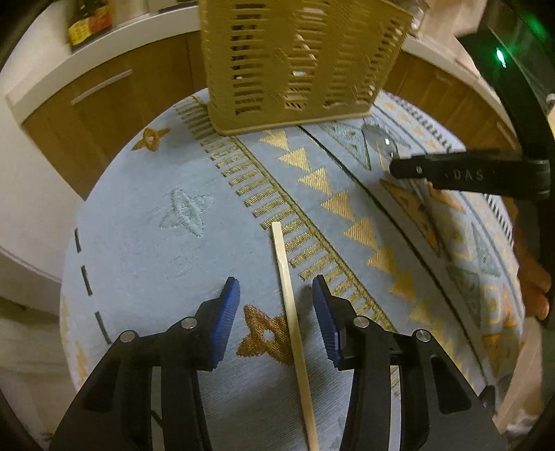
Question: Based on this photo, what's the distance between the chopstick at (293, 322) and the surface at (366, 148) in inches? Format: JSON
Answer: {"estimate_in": 6.8}

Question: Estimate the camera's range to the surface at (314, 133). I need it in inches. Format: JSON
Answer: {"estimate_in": 7.4}

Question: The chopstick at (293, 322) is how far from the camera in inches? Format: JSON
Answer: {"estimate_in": 4.8}

